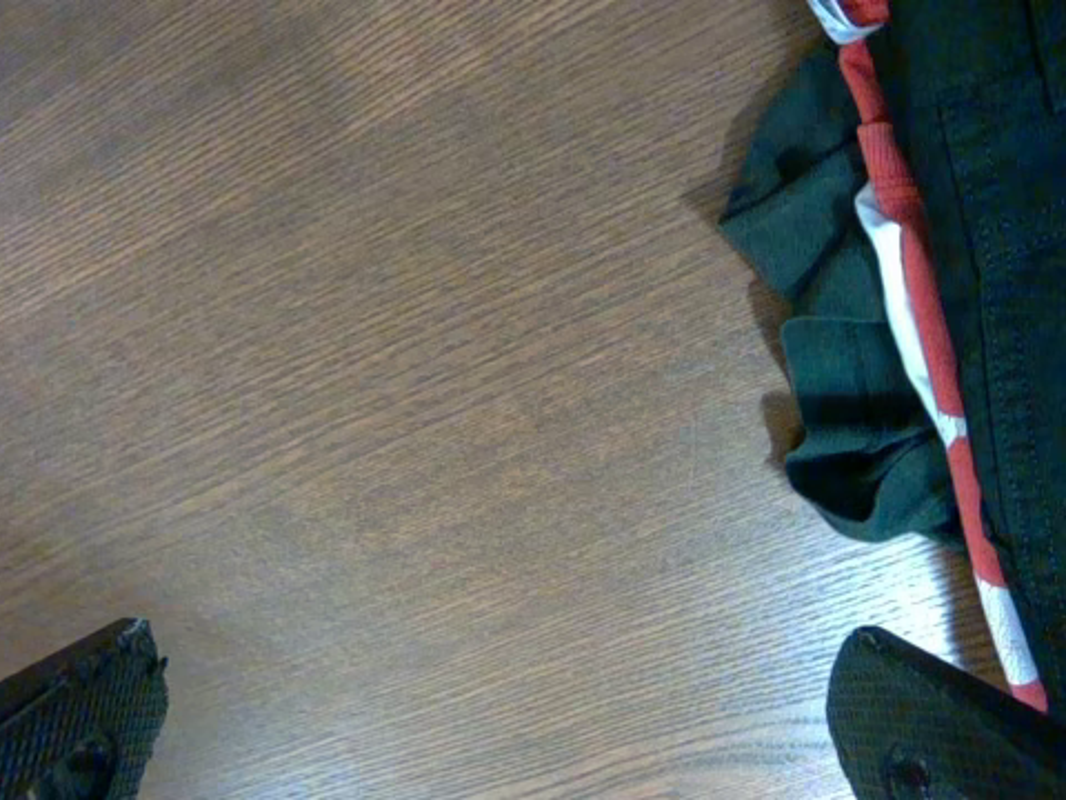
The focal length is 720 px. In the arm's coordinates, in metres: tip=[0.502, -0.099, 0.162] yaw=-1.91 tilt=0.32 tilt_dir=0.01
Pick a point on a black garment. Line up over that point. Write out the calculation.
Black garment: at (865, 465)
Spot straight below the gripper: (550, 435)
Error right in the picture ≈ 0.106 m
Error up in the picture ≈ -0.005 m
Picture right, in the arm's axes = (cos(yaw), sin(yaw)) = (cos(-1.91), sin(-1.91)) = (-0.333, -0.943)
Picture up, in the arm's axes = (-sin(yaw), cos(yaw)) = (0.943, -0.333)
Move = error right · picture right + error up · picture up = 0.106 · (-0.333, -0.943) + (-0.005) · (0.943, -0.333) = (-0.040, -0.098) m
New position = tip + move = (0.502, -0.099) + (-0.040, -0.098) = (0.462, -0.197) m
Distance to move = √((-0.040)² + (-0.098)²) = 0.106 m
Already lined up (within 0.02 m)? 0.106 ≥ 0.02, so no
